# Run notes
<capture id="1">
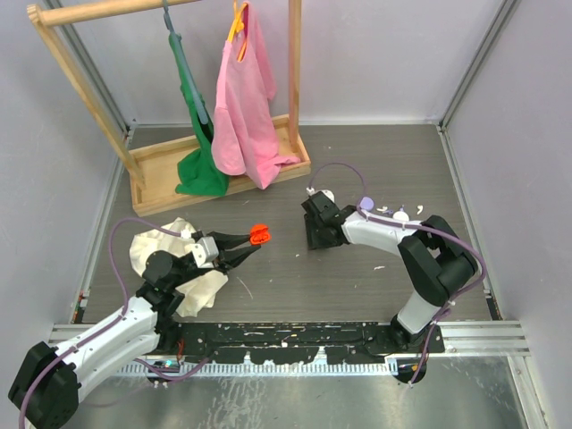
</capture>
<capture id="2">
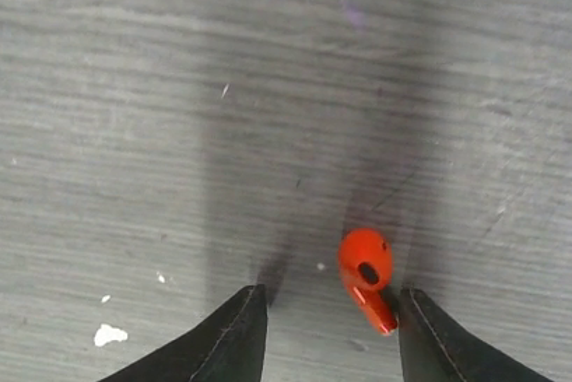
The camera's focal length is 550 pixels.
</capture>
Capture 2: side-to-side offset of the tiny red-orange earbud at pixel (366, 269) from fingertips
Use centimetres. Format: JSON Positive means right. {"right_cm": 0.9}
